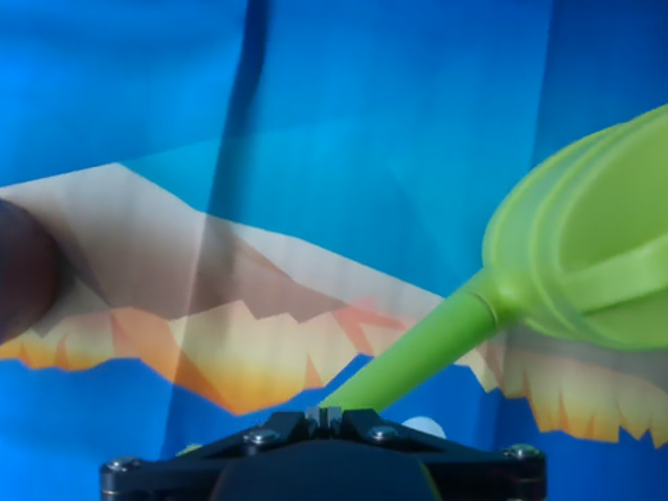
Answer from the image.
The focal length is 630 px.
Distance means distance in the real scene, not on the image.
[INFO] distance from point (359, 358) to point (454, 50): 23 cm
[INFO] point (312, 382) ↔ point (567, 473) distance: 19 cm
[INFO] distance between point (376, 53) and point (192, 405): 29 cm
